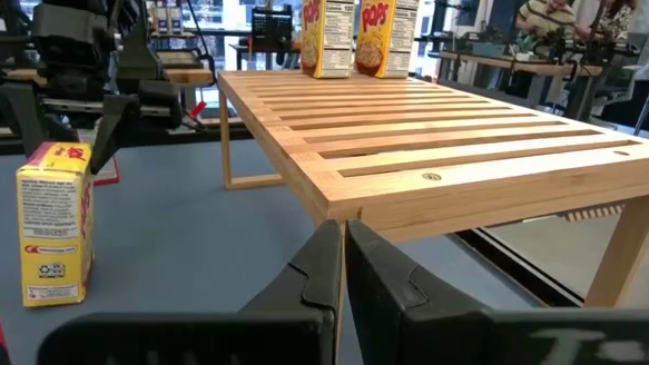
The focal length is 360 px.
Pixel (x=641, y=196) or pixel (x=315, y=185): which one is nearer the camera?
pixel (x=315, y=185)
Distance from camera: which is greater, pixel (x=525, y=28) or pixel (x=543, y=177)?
pixel (x=525, y=28)
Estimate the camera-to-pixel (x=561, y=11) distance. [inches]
99.8 in
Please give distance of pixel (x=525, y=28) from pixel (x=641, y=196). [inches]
115.8 in
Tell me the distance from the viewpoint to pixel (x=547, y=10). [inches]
101.5 in
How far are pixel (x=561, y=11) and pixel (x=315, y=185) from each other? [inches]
124.0 in
